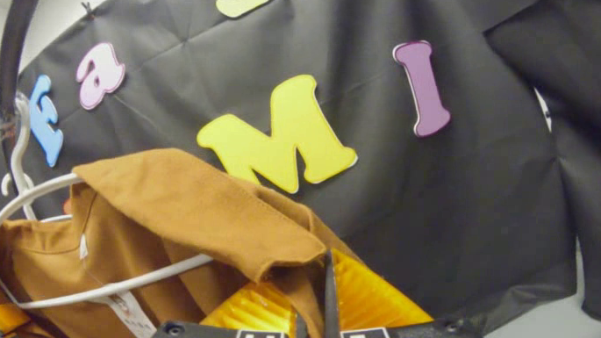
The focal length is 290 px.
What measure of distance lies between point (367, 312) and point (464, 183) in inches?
35.04

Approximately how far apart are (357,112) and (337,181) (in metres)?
0.225

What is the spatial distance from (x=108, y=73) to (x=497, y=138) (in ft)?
4.362

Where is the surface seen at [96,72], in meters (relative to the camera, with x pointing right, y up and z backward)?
(-0.709, 0.347, -0.719)

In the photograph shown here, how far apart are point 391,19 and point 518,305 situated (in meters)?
1.377

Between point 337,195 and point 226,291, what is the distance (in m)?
0.641

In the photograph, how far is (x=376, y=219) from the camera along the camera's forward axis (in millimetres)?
806

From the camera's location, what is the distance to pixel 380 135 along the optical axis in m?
0.762

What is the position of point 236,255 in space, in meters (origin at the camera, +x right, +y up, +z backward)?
(-0.030, -0.047, -0.126)

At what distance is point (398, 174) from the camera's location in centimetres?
78.8

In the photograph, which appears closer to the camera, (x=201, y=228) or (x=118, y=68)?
(x=201, y=228)

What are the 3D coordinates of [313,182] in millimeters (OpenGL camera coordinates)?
(36, -42, -773)

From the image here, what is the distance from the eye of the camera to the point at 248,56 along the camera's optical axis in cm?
74.5

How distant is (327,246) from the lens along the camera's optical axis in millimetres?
169

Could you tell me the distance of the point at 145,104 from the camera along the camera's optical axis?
0.737 m

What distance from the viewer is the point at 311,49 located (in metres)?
0.747

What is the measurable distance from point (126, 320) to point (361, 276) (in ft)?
0.604

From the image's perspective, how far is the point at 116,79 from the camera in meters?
0.725

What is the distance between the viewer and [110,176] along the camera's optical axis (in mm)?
145

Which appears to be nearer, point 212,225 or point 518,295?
point 212,225
